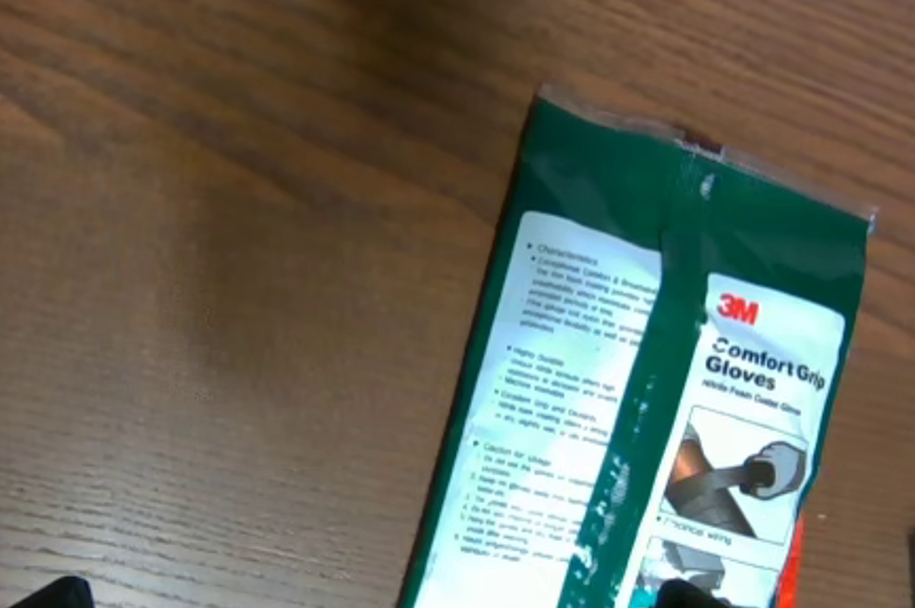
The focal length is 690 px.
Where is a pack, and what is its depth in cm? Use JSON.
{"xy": [626, 471], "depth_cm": 23.5}
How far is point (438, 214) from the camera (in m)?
0.234
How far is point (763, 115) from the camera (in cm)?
25.5
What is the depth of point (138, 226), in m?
0.218
